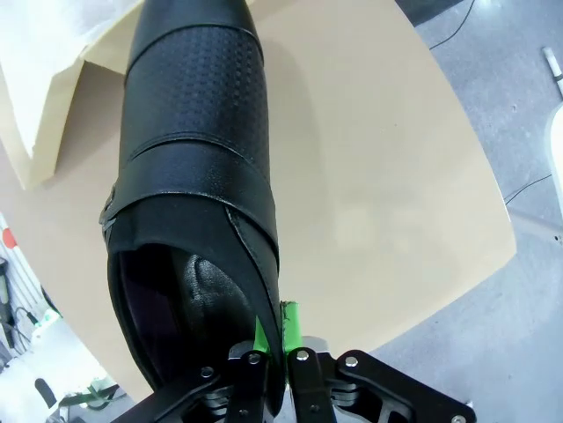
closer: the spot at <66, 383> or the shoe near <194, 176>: shoe near <194, 176>
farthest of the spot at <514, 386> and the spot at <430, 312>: spot at <514, 386>
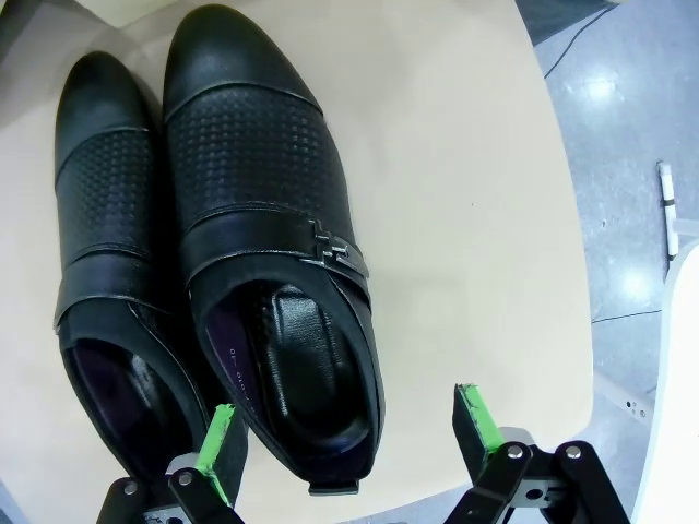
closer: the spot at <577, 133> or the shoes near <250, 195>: shoes near <250, 195>
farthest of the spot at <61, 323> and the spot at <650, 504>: spot at <650, 504>
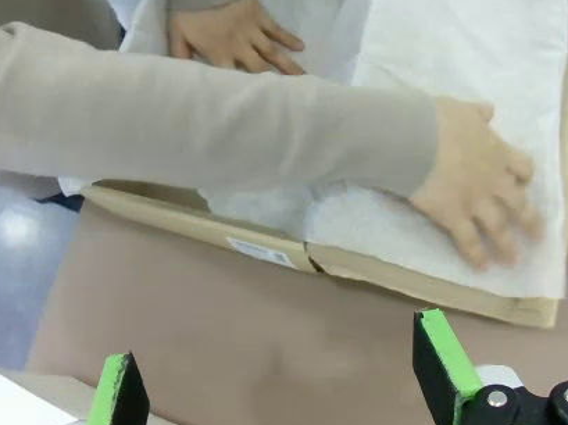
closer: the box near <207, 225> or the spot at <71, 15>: box near <207, 225>
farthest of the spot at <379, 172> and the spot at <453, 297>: spot at <453, 297>
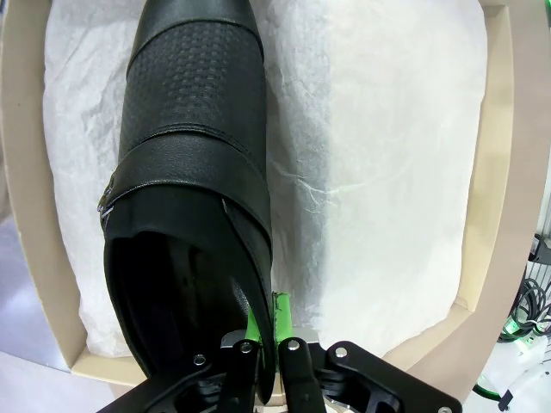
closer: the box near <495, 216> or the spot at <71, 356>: spot at <71, 356>
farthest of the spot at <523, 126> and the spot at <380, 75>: spot at <523, 126>
